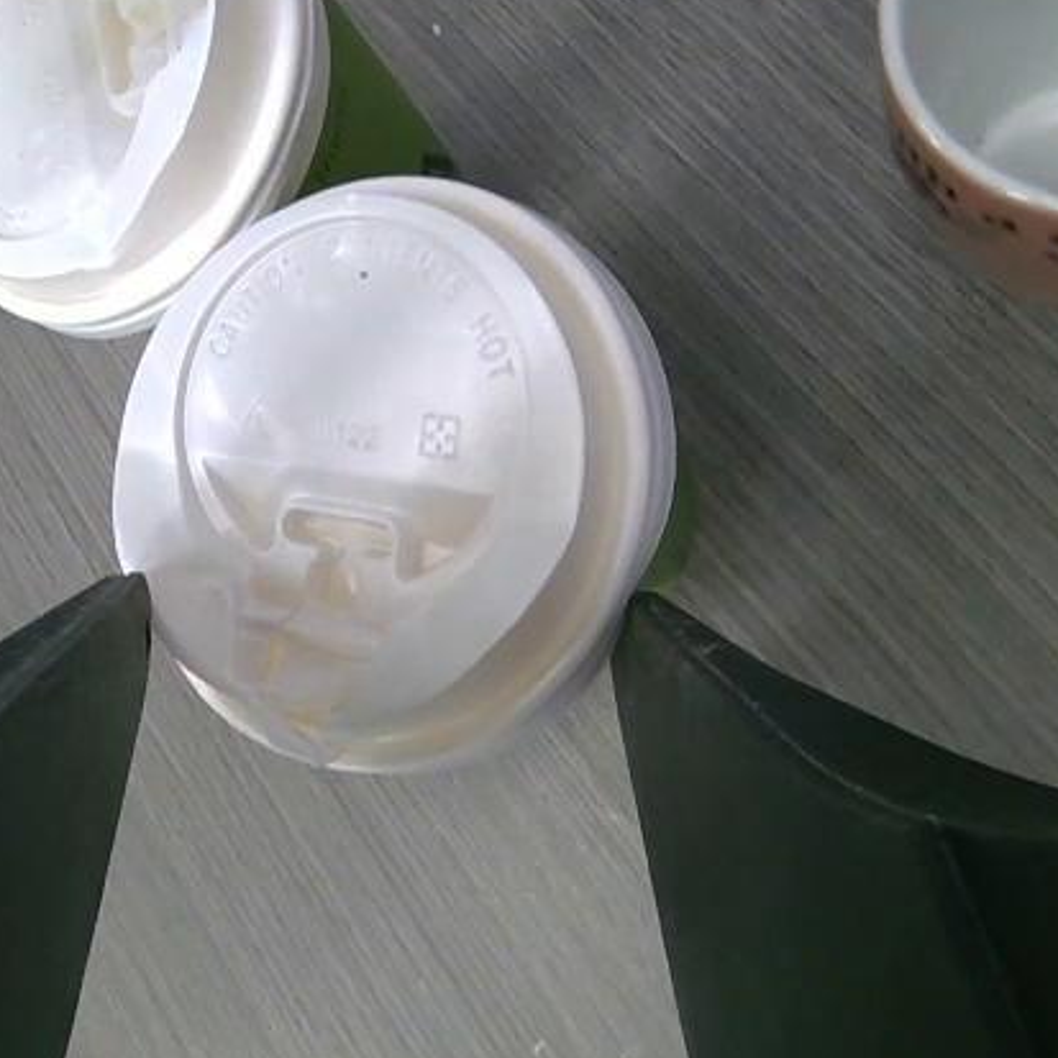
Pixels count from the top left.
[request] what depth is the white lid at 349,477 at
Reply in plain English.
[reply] The white lid at 349,477 is at a depth of 143 millimetres.
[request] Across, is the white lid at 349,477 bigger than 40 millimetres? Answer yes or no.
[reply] Yes.
